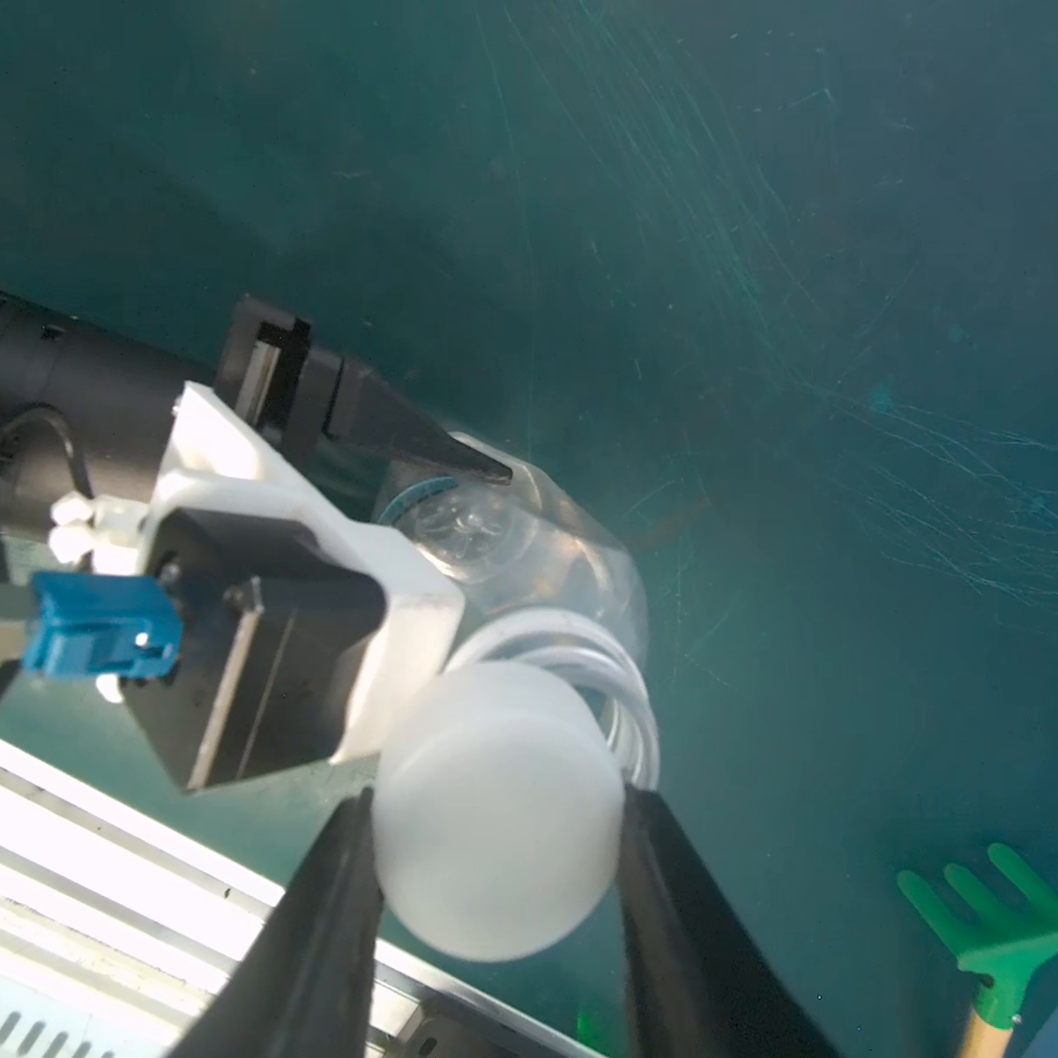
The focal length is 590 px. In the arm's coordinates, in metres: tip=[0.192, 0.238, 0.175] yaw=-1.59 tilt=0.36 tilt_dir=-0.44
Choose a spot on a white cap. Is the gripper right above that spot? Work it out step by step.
White cap: pixel (495, 852)
Where the gripper would land: (480, 835)
Gap right in the picture: about 0.002 m
Gap up in the picture: about 0.003 m
Picture right, in the arm's axes = (cos(yaw), sin(yaw)) = (cos(-1.59), sin(-1.59)) = (-0.019, -1.000)
Picture up, in the arm's axes = (-sin(yaw), cos(yaw)) = (1.000, -0.019)
Move = gap right * picture right + gap up * picture up = 0.002 * (-0.019, -1.000) + 0.003 * (1.000, -0.019) = (0.003, -0.002) m
Target = tip + move = (0.192, 0.238) + (0.003, -0.002) = (0.195, 0.236) m
Length of the move = sqrt(0.003^2 + (-0.002)^2) = 0.004 m
Lined up (within 0.02 m)? 0.004 < 0.02, so yes
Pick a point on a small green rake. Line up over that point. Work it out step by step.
Small green rake: pixel (994, 926)
Where the gripper would land: (480, 835)
Gap right in the picture: about 0.284 m
Gap up in the picture: about -0.175 m
Picture right, in the arm's axes = (cos(yaw), sin(yaw)) = (cos(-1.59), sin(-1.59)) = (-0.019, -1.000)
Picture up, in the arm's axes = (-sin(yaw), cos(yaw)) = (1.000, -0.019)
Move = gap right * picture right + gap up * picture up = 0.284 * (-0.019, -1.000) + (-0.175) * (1.000, -0.019) = (-0.180, -0.281) m
Target = tip + move = (0.192, 0.238) + (-0.180, -0.281) = (0.012, -0.043) m
Length of the move = sqrt((-0.180)^2 + (-0.281)^2) = 0.334 m
Already lined up (within 0.02 m)? 0.334 >= 0.02, so no
